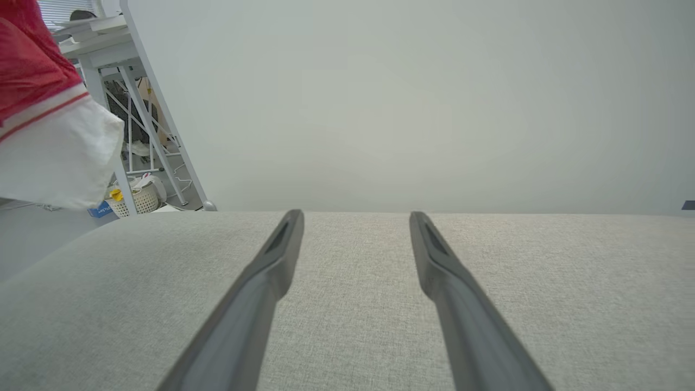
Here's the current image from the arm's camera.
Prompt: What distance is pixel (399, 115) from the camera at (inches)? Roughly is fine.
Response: 19

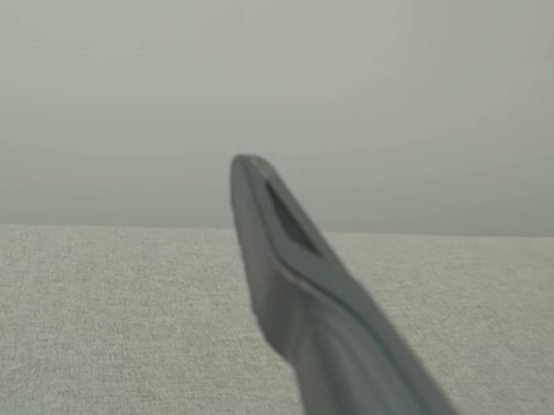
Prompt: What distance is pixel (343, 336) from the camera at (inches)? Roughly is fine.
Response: 3

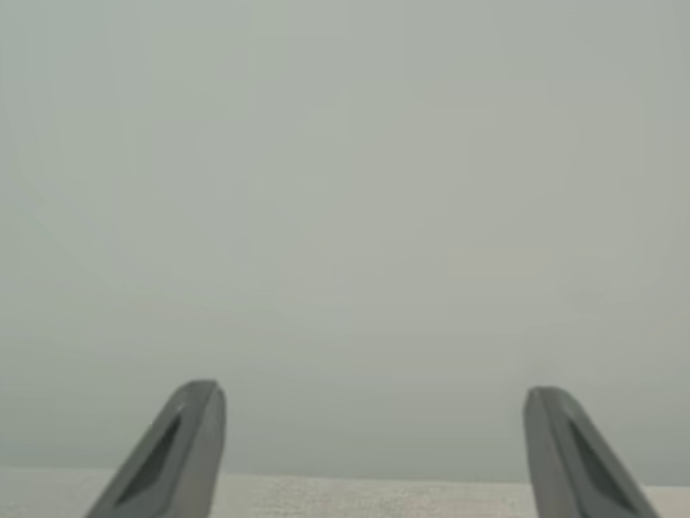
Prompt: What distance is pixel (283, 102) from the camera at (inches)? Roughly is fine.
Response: 22

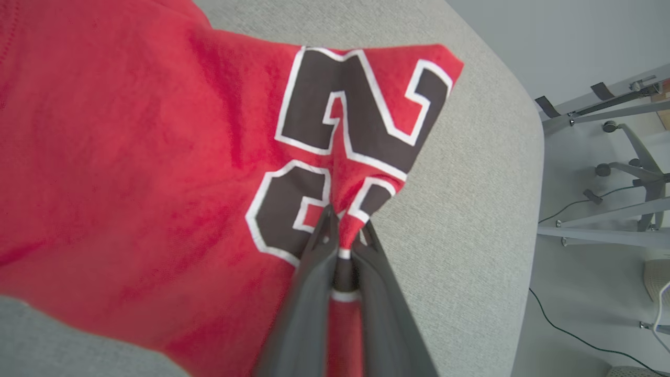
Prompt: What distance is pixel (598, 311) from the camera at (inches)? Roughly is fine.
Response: 46

